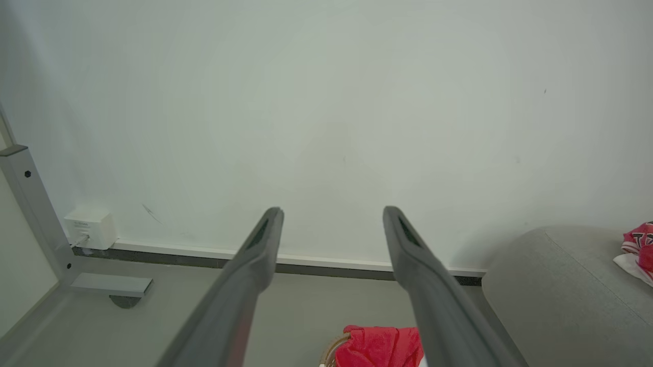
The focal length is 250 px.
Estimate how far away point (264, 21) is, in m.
0.45
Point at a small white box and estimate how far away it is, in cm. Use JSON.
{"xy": [87, 222], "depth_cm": 58.7}
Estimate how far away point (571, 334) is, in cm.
42.4
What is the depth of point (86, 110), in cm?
50.5
